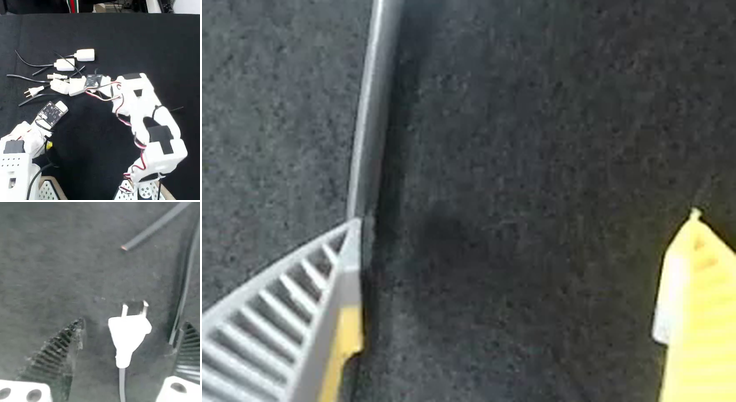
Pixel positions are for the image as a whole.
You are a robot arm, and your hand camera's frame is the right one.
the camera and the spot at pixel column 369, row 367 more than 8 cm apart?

Yes

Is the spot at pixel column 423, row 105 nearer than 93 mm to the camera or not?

No

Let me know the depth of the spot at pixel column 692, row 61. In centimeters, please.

Approximately 11.7 cm.

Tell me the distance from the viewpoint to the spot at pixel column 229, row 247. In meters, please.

I'd say 0.139 m.

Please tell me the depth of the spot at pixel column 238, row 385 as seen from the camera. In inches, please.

The camera is 3.5 in from the spot at pixel column 238, row 385.

